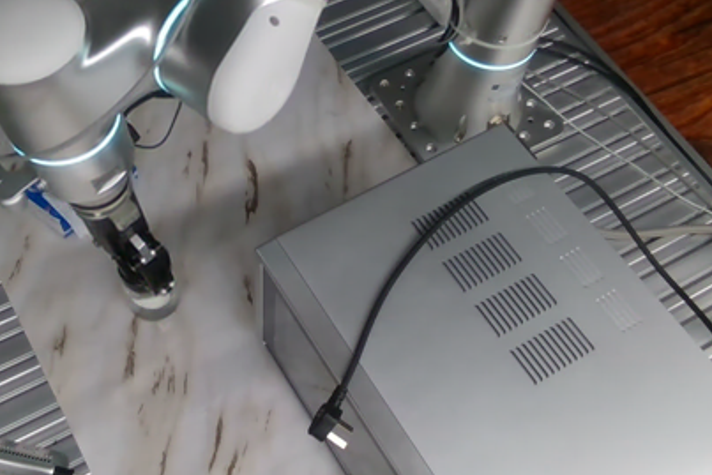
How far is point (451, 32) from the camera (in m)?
1.086
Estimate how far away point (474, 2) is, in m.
1.012
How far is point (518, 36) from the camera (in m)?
1.029
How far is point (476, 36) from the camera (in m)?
1.045
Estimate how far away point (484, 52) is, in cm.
105.9
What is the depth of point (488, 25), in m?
1.021
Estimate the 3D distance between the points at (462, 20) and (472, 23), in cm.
1.9
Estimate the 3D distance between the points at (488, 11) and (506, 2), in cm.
2.8
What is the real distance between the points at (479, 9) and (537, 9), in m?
0.069
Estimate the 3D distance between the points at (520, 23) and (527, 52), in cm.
7.1
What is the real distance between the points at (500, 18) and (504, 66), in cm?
8.8
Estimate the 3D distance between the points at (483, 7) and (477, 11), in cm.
1.1
